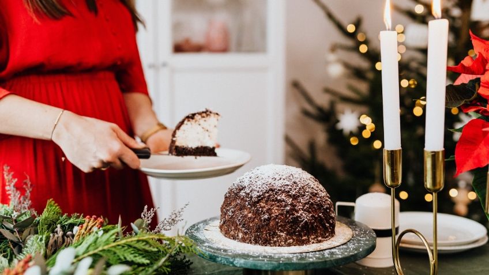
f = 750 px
Of the white plate at (x=194, y=165) and the white lidded container at (x=379, y=223), name the bigger one. Reply in plain English.
Answer:
The white plate is bigger.
The chocolate dome cake at (x=278, y=208): how long? (in meters) Reply in plain English.
Answer:
Somewhere around 0.18 m.
Of the two, the green glass plate at (x=287, y=260) and the gold bracelet at (x=56, y=123), which is closest to the camera? Reply in plain English.
Answer:
Looks like the green glass plate.
What is the maximum extent of the green glass plate at (x=287, y=260)? (in meters) Reply in plain English.
Answer:
Around 0.27 m long.
Of the white plate at (x=194, y=165) and the chocolate dome cake at (x=278, y=208), which sits deeper in the scene? Reply in plain English.
Answer:
Probably the white plate.
